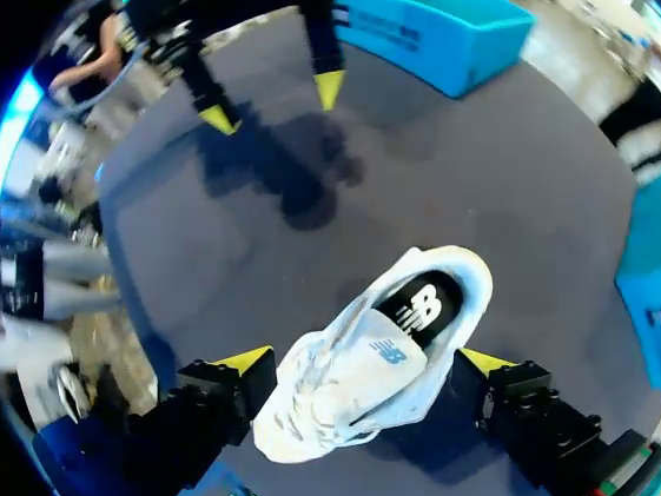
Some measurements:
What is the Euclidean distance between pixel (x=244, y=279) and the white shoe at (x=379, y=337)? Roughly 19.0 centimeters.
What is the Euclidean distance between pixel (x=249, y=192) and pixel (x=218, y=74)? Roughly 36.6 centimeters.
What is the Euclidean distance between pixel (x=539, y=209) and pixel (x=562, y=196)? Roughly 6.7 centimeters.
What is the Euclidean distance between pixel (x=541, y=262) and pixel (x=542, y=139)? Roughly 22.2 centimeters.
